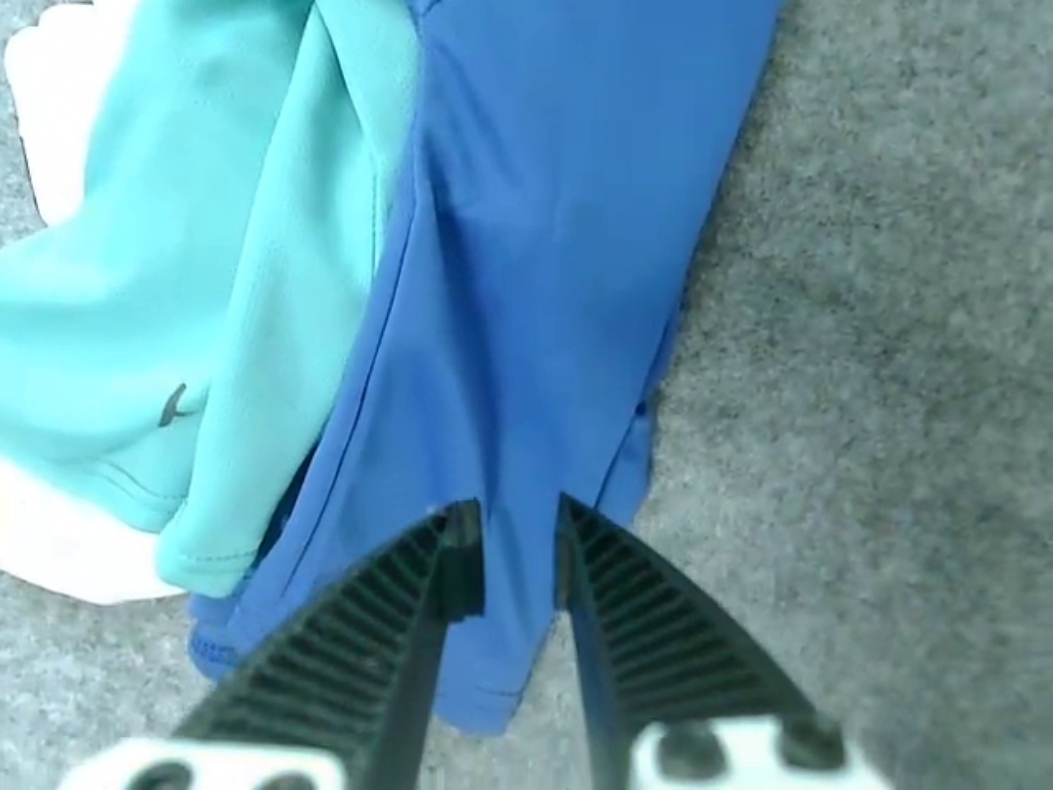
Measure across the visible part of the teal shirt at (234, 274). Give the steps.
True span ≈ 7.8 cm
Opposite edges: (71, 220), (358, 316)
Apparent span = √((358 - 71)² + (316 - 220)²) = 303 px
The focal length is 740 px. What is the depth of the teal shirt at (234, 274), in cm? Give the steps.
Distance from the camera = focal length · true span / apparent span = 740 · 7.8 / 303 = 19.0 cm
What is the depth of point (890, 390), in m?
0.239
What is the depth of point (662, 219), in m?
0.190
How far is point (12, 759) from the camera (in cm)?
26.3
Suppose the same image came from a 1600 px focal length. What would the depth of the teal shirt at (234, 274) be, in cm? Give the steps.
Distance from the camera = focal length · true span / apparent span = 1600 · 7.8 / 303 = 41.2 cm
